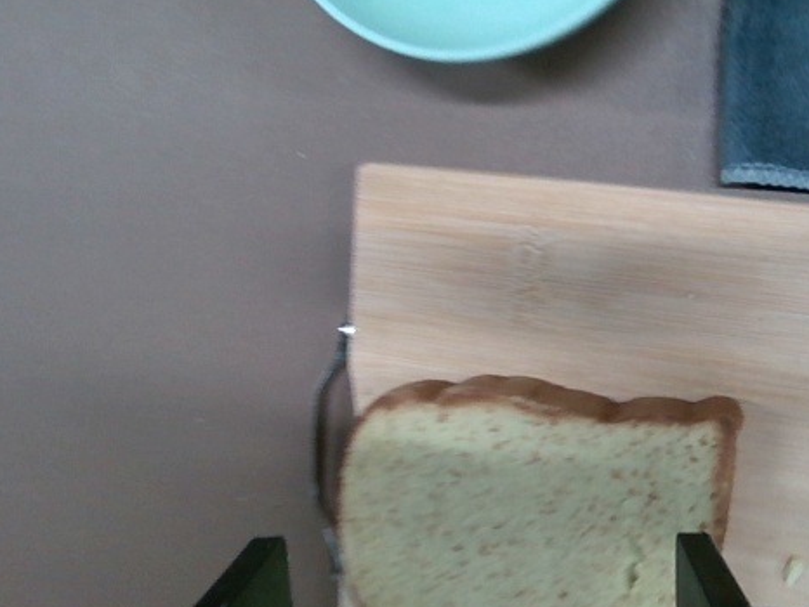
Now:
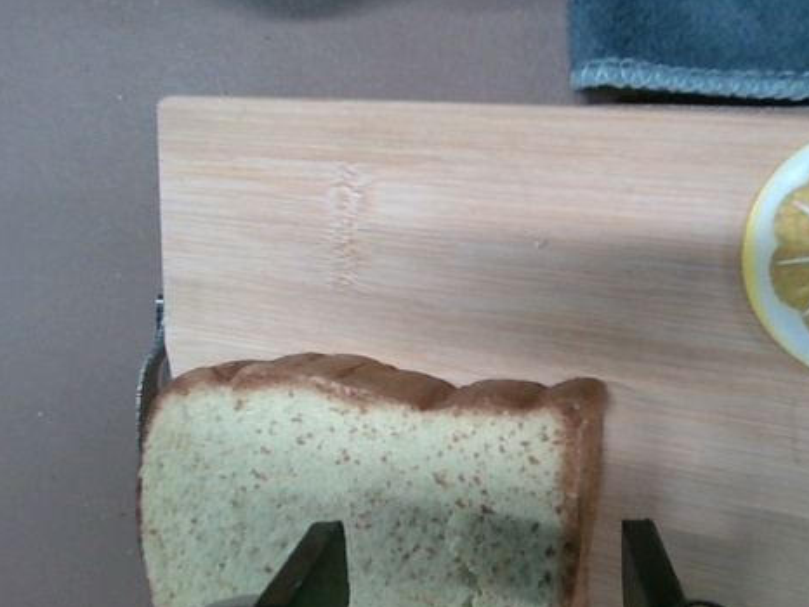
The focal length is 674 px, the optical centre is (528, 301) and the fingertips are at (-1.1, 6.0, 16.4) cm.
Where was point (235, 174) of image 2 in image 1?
[428, 230]
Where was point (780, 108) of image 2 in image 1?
out of view
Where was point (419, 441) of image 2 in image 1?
[601, 445]
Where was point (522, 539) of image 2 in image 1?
[681, 518]
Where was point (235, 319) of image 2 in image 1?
[418, 347]
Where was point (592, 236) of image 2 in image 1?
[733, 292]
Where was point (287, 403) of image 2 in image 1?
[486, 417]
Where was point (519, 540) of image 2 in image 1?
[679, 519]
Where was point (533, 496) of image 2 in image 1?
[692, 486]
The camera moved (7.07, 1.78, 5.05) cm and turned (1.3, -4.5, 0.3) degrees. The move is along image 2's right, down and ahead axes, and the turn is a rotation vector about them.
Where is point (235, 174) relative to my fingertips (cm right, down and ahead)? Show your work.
In image 1: (428, 230)
Lens distortion: small
With the camera's turn undone = (428, 230) rotated by (-1.3, 4.5, -0.3) degrees = (481, 246)
Disparity in x = 481 - 235 = 246 px
Pixels from centre = 481 - 528 = -47 px
Depth = (focal length * move right - pixels from centre * move ahead) / disparity = (674 * 7.07 - (-47) * 5.05) / 246 = (4765.18 - (-237.35)) / 246 = 5002.53 / 246 = 20.3 cm
Right of the camera = (x - centre x) * depth / focal length = (235 - 528) * 20.3 / 674 = -8.8 cm
Down from the camera = (y - centre y) * depth / focal length = (174 - 301) * 20.3 / 674 = -3.8 cm
From the fingertips = (right, down, depth) - fingertips = (-8.8, -3.8, 20.3) - (-1.1, 6.0, 16.4) = (-7.7, -9.8, 3.9) cm
Between the fingers? no
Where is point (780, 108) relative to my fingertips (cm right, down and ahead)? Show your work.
In image 1: out of view, so can't triangulate
Depth ≈ 16.2 cm
Right of the camera = (x - centre x) * depth / focal length = (780 - 528) * 16.2 / 674 = 6.1 cm
Down from the camera = (y - centre y) * depth / focal length = (108 - 301) * 16.2 / 674 = -4.6 cm
From the fingertips = (right, down, depth) - fingertips = (6.1, -4.6, 16.2) - (-1.1, 6.0, 16.4) = (7.2, -10.6, -0.2) cm
Between the fingers? no
